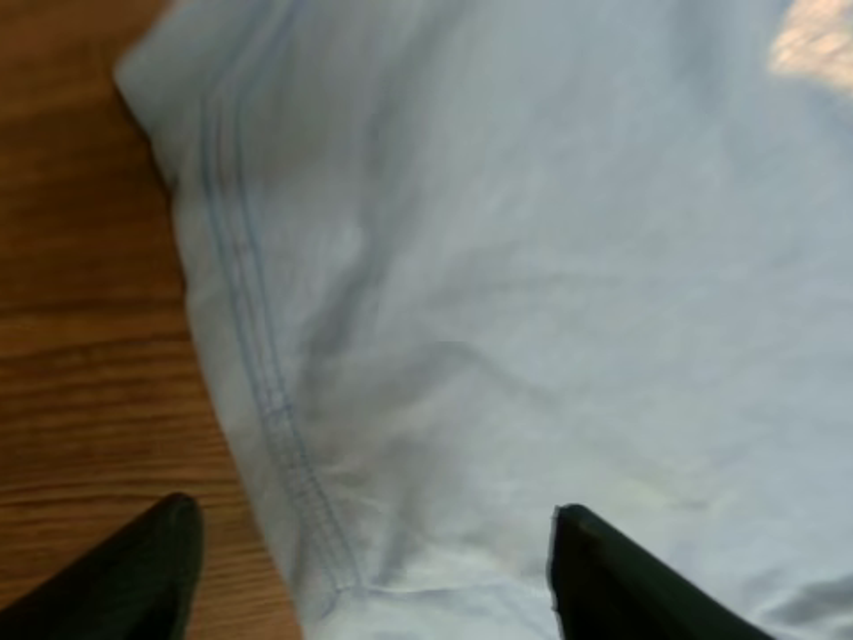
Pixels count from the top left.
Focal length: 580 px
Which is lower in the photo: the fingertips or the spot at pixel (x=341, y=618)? the spot at pixel (x=341, y=618)
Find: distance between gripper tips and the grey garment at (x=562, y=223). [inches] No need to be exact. around 4 inches
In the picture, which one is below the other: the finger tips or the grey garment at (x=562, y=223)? the finger tips
